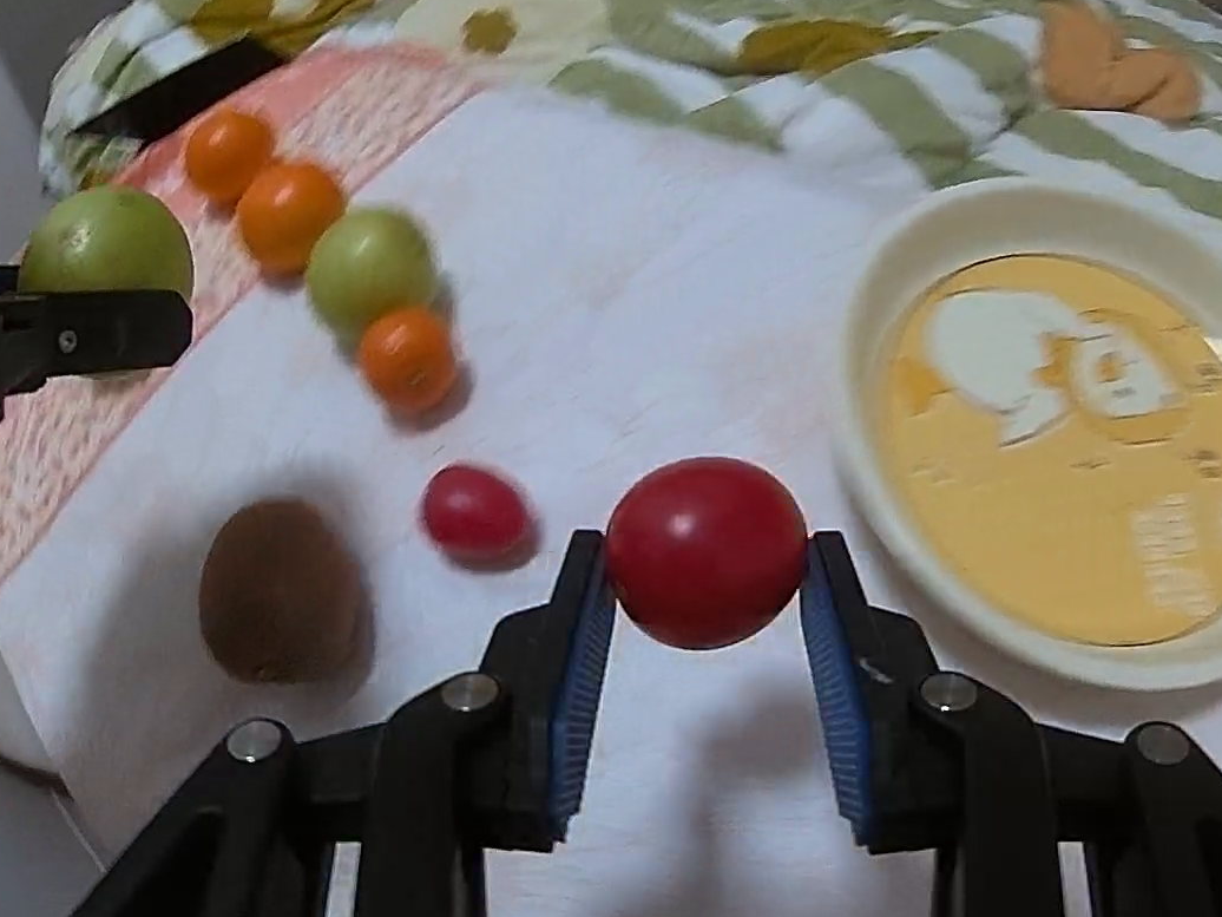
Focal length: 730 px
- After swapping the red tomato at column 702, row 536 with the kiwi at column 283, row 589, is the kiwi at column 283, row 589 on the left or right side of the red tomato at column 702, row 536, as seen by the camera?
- Right.
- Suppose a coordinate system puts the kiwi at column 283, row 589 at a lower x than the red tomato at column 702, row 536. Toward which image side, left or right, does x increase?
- Right.
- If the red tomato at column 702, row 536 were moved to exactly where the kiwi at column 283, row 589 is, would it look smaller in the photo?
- Yes.
